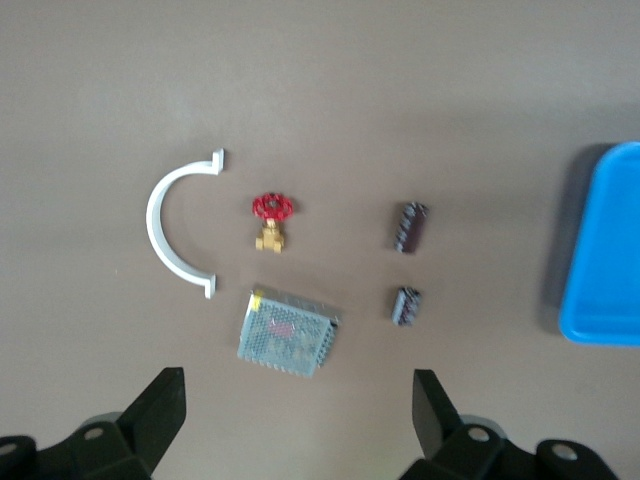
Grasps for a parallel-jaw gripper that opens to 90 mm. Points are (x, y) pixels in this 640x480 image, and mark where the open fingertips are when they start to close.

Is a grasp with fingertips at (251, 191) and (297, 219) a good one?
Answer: Yes

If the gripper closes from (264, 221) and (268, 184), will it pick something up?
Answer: Yes

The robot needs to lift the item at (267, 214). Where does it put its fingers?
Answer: [[272, 221], [277, 187]]

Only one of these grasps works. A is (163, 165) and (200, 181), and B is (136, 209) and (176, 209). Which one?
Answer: B

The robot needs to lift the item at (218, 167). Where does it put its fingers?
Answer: [[143, 213], [167, 216]]

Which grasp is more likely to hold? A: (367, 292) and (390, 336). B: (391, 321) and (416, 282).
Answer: B

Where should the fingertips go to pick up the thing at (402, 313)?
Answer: [[386, 298], [420, 306]]

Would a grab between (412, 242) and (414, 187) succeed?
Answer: No

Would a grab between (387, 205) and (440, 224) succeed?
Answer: Yes

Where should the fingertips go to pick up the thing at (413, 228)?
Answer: [[391, 221], [427, 231]]

